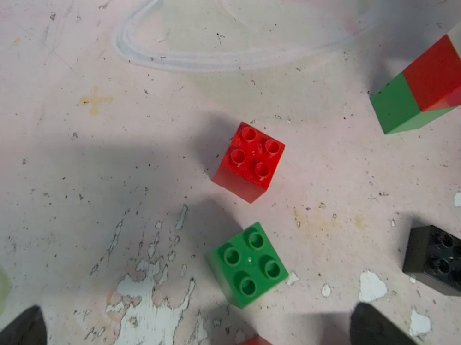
Q1. To slide the green square at column 246, row 265 horizontally in the image until it touches the black square at column 440, row 265, which way does the green square at column 246, row 265 move, right or left?
A1. right

Q2. If I tell someone standing where the camera is to look left of the black square at column 440, row 265 to find the red square at column 248, row 163, is that correct advice?
A2. yes

